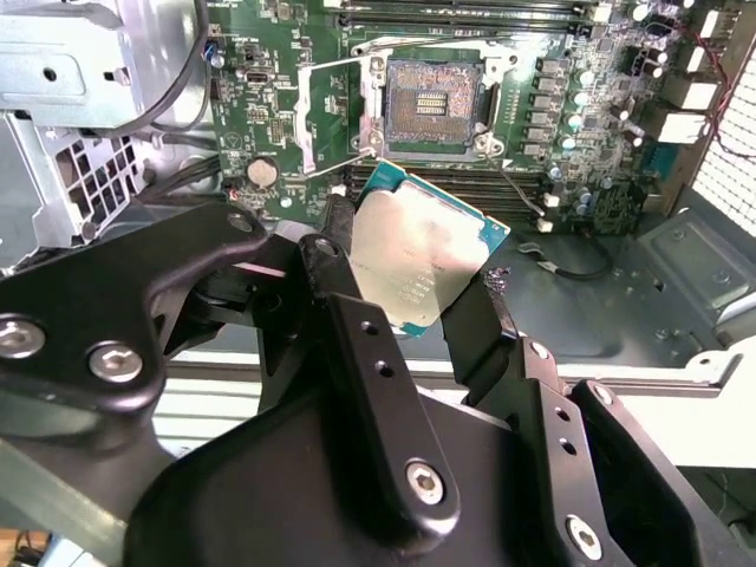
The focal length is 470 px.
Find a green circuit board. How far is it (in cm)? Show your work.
Pixel: (547, 109)
Edges: (214, 116), (640, 116)
Size in pixels = 640 - 214 = 426 px
True size ≈ 27.9 cm
Distance from the camera = focal length · true size / size in pixels = 470 · 27.9 / 426 = 30.8 cm
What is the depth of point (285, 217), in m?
0.35
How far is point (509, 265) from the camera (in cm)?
32.6
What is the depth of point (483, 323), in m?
0.14
